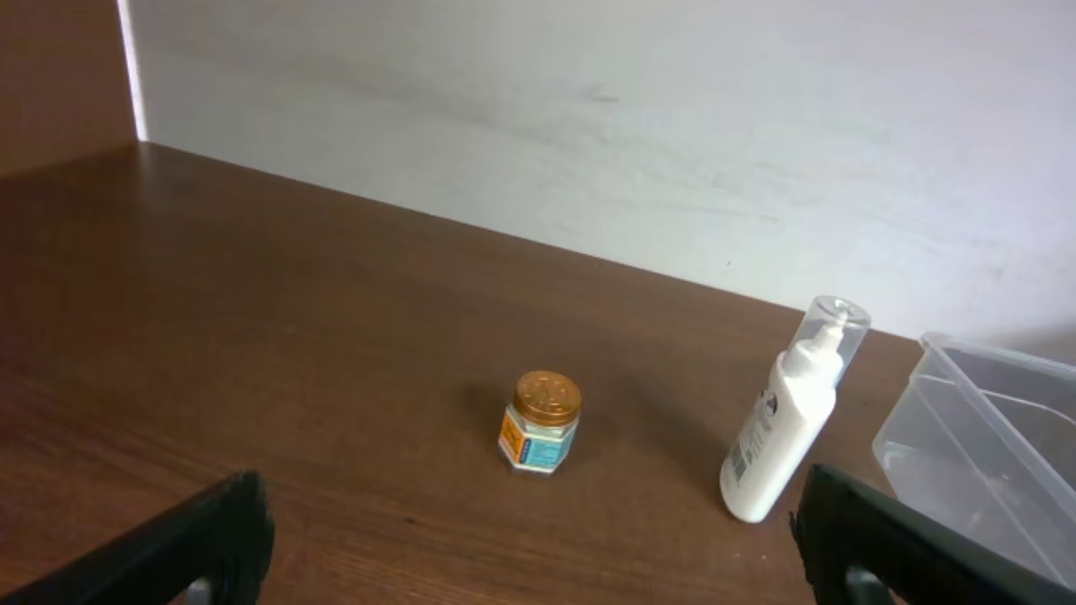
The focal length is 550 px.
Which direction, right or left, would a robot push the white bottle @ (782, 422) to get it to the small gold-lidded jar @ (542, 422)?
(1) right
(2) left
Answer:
2
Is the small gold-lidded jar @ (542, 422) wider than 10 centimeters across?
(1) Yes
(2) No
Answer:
2
